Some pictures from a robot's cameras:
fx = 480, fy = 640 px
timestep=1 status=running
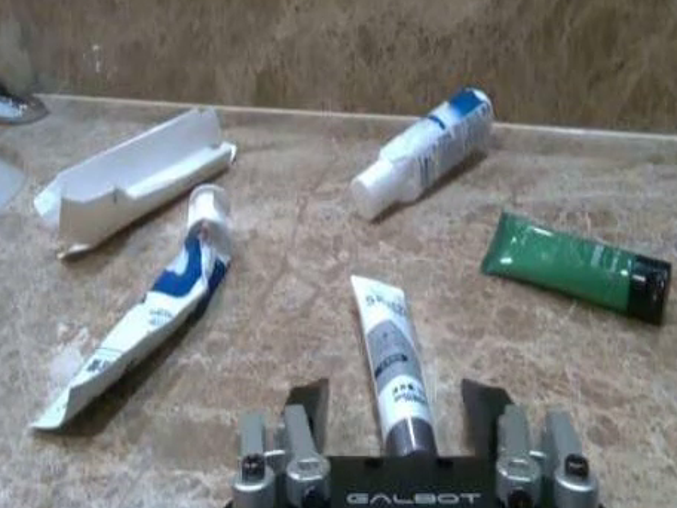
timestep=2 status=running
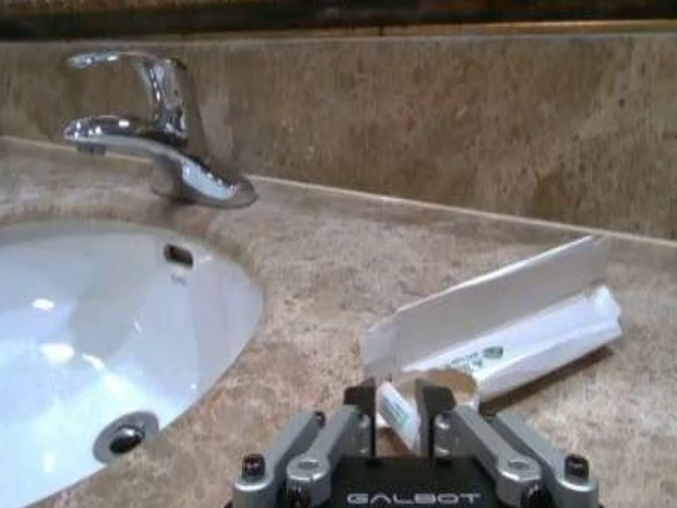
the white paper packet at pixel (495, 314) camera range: 26 cm
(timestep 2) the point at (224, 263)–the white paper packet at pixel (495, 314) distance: 29 cm
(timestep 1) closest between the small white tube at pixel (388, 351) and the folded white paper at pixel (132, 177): The small white tube
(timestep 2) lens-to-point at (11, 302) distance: 57 cm
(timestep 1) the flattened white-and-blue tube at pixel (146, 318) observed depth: 29 cm
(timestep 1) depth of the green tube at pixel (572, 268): 26 cm
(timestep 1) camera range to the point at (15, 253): 39 cm
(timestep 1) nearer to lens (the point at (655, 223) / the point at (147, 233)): The point at (655, 223)
